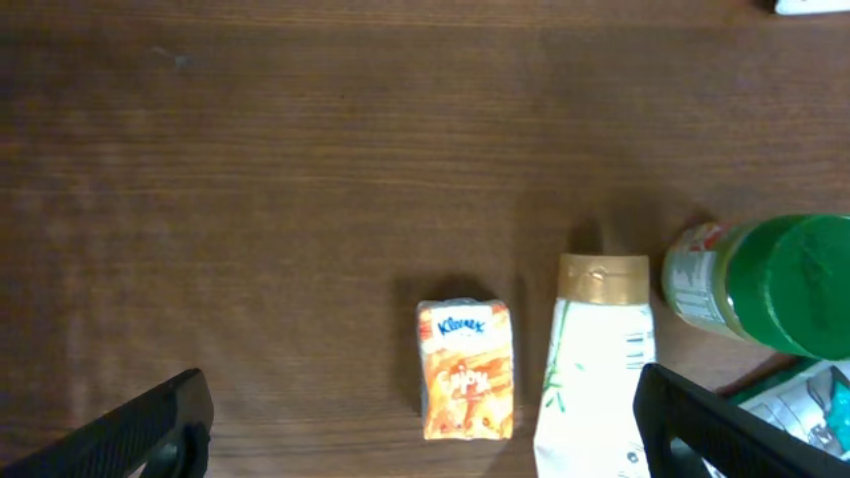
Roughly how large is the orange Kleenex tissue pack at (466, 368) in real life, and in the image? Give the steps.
Actual span ≈ 7.7 cm
Edge pixels: (463, 299), (470, 438)
Span in the image = √((470 − 463)² + (438 − 299)²) = 139 px
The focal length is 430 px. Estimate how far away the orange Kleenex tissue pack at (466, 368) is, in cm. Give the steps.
Distance = focal length × actual span ÷ span in the image = 430 × 7.7 ÷ 139 = 23.8 cm
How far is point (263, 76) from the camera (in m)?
0.27
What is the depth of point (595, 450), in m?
0.24
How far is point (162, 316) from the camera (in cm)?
26.3
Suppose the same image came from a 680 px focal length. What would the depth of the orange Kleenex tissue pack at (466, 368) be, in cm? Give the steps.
Distance = focal length × actual span ÷ span in the image = 680 × 7.7 ÷ 139 = 37.7 cm
